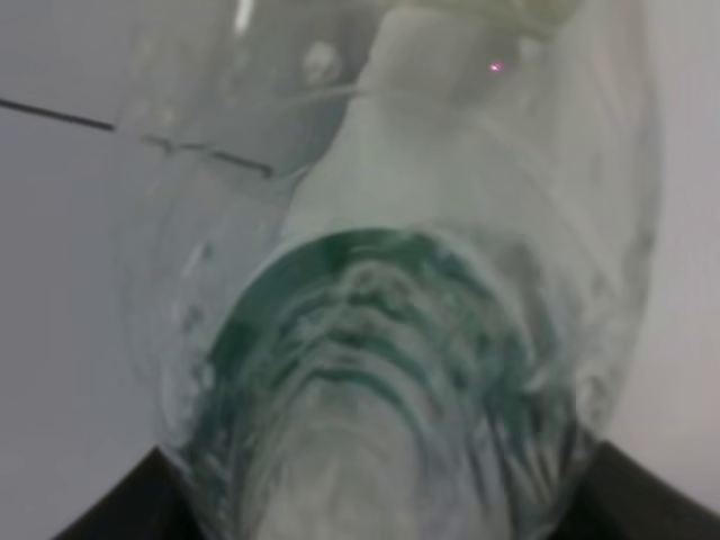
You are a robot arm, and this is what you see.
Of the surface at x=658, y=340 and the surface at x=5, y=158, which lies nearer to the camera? The surface at x=658, y=340 is closest.
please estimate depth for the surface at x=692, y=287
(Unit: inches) Maybe 7.4 in.
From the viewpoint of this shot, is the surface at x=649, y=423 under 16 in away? Yes.
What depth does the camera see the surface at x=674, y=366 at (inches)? Roughly 7.3 in from the viewpoint.
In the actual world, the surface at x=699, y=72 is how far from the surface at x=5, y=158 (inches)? Approximately 10.1 in.
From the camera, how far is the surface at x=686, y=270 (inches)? The camera is 7.5 in from the surface at x=686, y=270.
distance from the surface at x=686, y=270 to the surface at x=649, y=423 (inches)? Straight line: 1.7 in.
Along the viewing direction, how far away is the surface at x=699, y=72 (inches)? Its depth is about 7.6 in.
